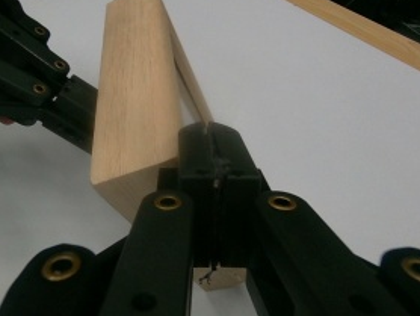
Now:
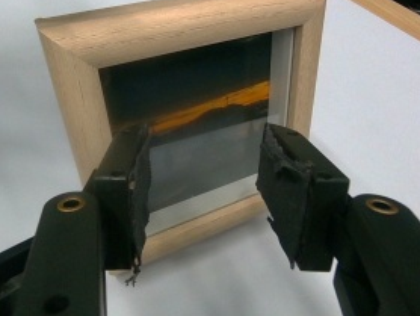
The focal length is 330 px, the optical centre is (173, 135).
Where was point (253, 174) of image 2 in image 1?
hidden
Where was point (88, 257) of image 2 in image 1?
on the gripper
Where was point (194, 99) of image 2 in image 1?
hidden
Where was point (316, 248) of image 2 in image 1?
on the gripper
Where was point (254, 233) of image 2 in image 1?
hidden
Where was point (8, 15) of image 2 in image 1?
hidden
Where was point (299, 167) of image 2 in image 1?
on the gripper
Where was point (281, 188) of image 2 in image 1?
on the gripper
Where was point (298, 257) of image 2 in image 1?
on the gripper
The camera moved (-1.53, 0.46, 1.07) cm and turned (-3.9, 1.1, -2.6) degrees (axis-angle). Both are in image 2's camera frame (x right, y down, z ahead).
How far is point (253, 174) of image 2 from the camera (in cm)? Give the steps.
In image 1: hidden, so can't triangulate
Depth: about 18.2 cm
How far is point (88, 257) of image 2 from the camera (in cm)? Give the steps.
In image 1: it moves with the camera, so can't triangulate
Depth: about 5.6 cm
